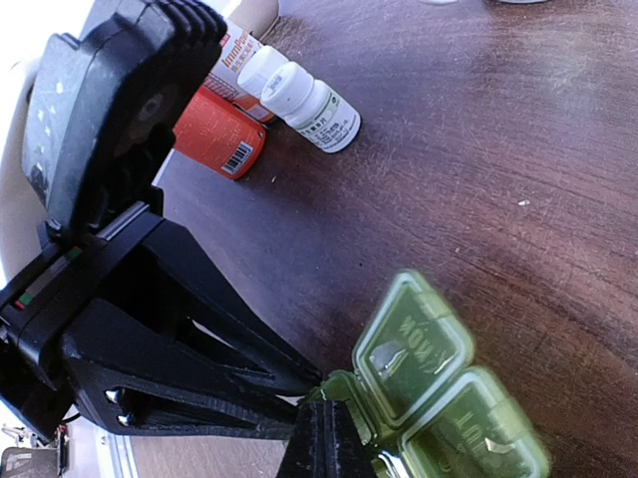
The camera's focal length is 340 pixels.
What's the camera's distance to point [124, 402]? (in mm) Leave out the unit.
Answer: 87
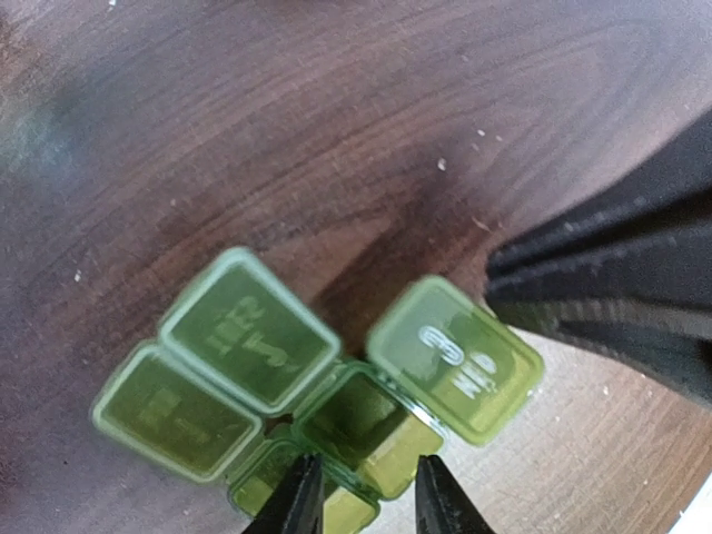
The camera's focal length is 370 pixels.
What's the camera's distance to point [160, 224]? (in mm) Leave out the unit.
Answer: 106
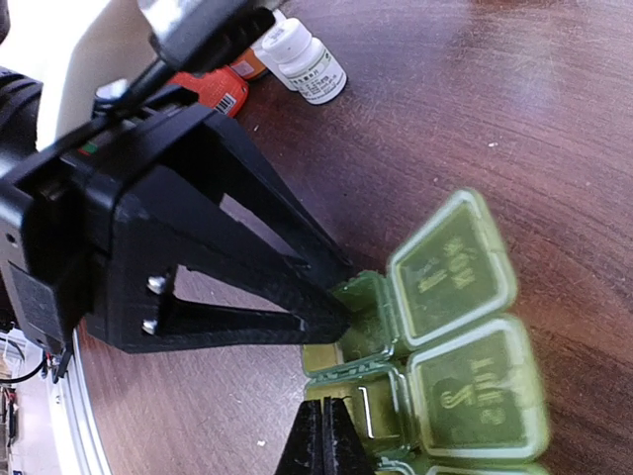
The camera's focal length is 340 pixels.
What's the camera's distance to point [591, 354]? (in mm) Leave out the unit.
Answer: 75
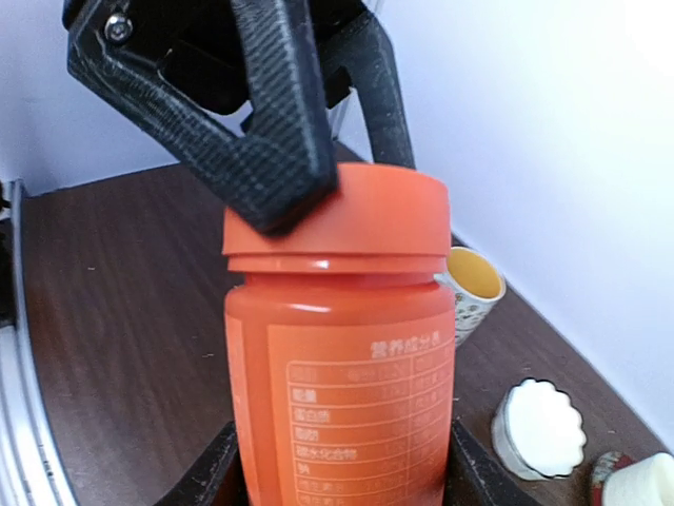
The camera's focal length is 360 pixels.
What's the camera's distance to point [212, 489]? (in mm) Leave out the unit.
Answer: 62
